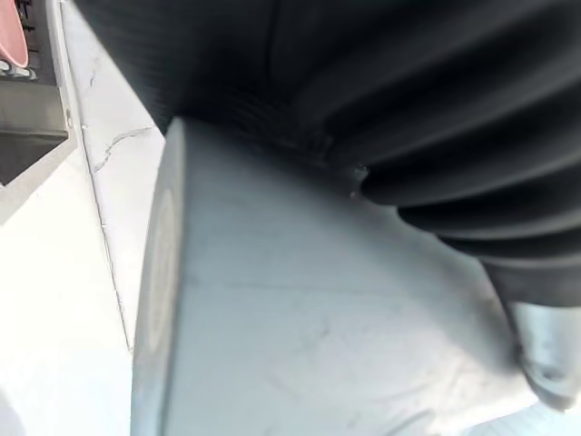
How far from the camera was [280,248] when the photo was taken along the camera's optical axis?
66 mm

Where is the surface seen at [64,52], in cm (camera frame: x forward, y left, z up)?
(44.8, 38.8, 28.8)

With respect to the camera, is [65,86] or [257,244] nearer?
[257,244]

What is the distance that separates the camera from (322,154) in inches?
2.87

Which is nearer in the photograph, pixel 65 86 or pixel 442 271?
pixel 442 271

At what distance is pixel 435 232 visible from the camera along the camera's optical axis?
0.071 m

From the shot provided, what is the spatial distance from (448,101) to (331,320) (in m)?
0.053

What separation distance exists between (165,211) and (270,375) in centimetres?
4.9

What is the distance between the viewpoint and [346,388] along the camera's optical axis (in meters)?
0.066

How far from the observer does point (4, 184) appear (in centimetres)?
24.4

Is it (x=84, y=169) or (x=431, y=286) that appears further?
(x=84, y=169)

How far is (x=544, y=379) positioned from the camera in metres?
0.084

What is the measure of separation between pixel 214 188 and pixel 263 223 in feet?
0.047

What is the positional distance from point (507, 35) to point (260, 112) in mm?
50

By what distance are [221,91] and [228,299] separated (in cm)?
4.9

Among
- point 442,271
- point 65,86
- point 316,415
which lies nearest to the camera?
point 316,415

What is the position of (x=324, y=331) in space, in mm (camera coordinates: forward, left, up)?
(66, -6, -25)

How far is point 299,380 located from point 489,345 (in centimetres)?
6.3

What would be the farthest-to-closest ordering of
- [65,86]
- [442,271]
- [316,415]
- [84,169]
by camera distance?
[84,169] → [65,86] → [442,271] → [316,415]

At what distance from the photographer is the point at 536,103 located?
0.154 ft

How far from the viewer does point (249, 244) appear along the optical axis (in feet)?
0.210

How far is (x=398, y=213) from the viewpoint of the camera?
0.247ft

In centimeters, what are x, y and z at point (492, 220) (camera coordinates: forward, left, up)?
(6.1, -4.3, 0.1)
